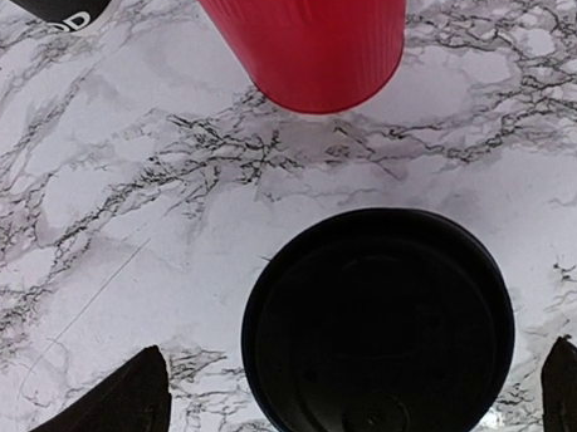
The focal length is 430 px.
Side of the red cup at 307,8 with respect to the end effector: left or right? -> Left.
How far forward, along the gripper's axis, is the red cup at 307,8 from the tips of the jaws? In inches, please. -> 3.8 inches.
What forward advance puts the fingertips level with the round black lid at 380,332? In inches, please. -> 1.0 inches.
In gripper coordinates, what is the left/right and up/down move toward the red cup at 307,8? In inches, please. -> 0.7 inches to the left; 2.8 inches up.
